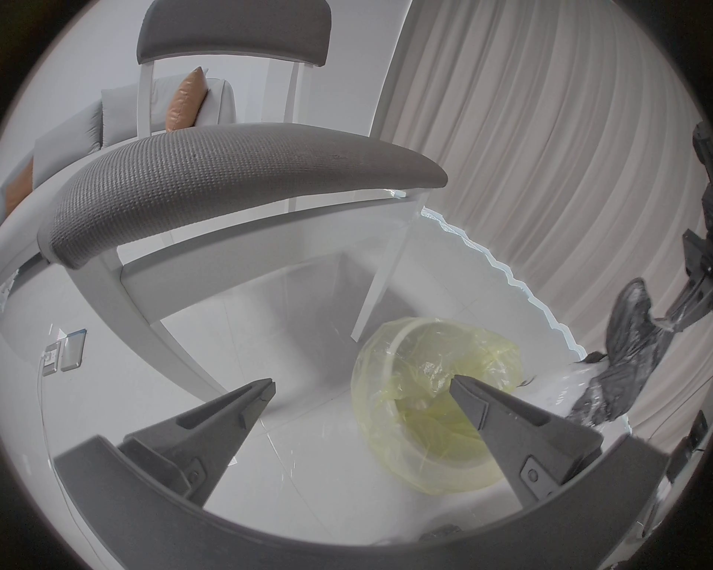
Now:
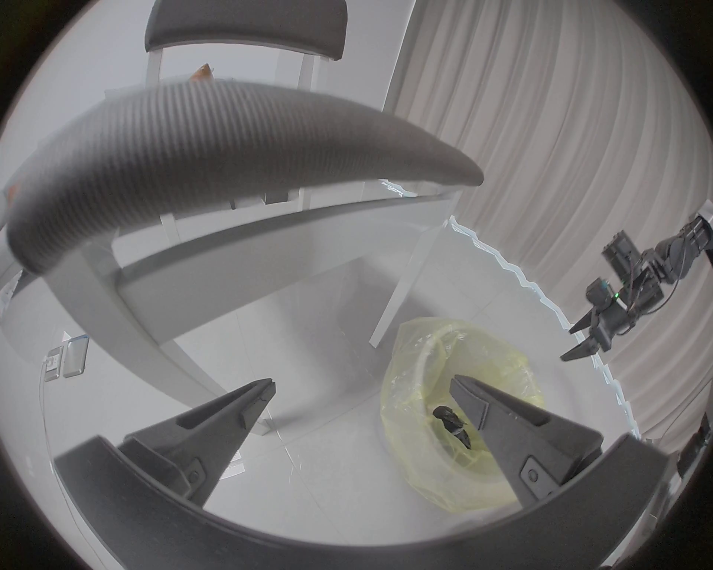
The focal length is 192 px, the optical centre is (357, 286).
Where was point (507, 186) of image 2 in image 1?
[497, 186]
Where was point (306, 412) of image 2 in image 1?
[288, 402]
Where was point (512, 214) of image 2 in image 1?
[501, 213]
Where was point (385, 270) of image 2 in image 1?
[371, 268]
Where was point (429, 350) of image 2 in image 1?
[393, 342]
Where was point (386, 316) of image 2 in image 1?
[364, 311]
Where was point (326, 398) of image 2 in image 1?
[308, 389]
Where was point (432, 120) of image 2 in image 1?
[422, 120]
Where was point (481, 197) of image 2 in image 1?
[471, 197]
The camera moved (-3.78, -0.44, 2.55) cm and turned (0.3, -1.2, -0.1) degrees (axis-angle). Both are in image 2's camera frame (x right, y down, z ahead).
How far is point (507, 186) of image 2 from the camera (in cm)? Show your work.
Same point in image 1: (497, 186)
Lens distortion: too large to triangulate
Depth by eye ≈ 95.8 cm
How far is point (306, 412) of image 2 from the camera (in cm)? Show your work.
Same point in image 1: (288, 402)
Lens distortion: too large to triangulate
Depth by eye ≈ 34.8 cm
